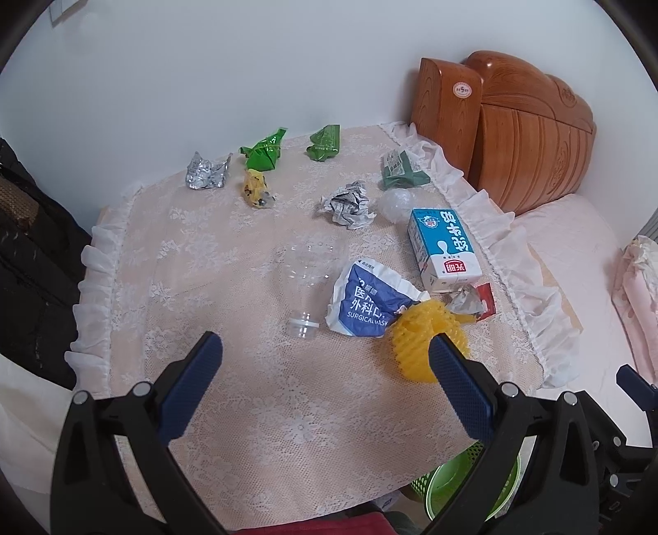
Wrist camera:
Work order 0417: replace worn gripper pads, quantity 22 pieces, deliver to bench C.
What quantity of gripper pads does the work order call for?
22 pieces

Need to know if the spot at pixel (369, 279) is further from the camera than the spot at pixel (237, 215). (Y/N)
N

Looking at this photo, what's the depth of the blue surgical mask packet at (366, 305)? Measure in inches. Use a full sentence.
The depth of the blue surgical mask packet at (366, 305) is 8.8 inches.

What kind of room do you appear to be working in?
Bedroom

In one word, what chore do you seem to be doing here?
Tidying

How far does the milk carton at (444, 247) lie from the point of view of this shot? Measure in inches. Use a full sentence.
In camera coordinates, the milk carton at (444, 247) has a depth of 10.5 inches.

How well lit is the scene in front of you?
Bright and evenly lit

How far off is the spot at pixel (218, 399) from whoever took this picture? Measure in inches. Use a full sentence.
From the viewpoint of this photo, the spot at pixel (218, 399) is 8.6 inches away.

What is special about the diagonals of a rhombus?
The diagonals of a rhombus cross at right angles and bisect each other.

